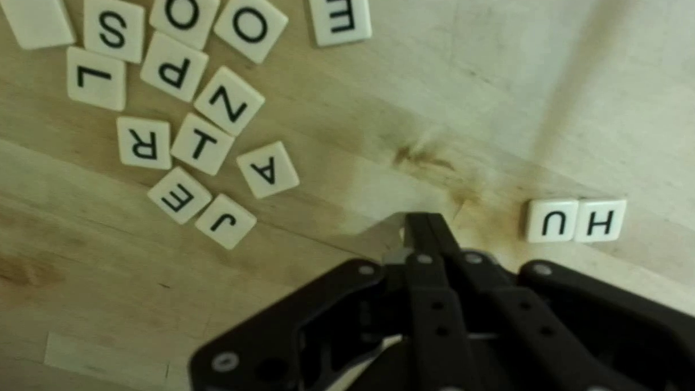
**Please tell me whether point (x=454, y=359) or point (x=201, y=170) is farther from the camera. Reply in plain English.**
Point (x=201, y=170) is further away.

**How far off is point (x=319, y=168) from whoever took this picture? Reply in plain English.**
I'd say 16.4 centimeters.

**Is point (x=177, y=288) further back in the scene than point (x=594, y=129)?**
yes

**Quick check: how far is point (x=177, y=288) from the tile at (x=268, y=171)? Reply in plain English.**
The distance is about 7.6 centimeters.

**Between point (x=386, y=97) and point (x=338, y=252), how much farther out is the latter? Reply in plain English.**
It's 2.8 centimeters deeper.

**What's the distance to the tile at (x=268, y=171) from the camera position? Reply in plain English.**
Roughly 16.1 centimeters.

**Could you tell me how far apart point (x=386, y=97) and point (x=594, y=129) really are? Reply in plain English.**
It's about 7.9 centimeters.

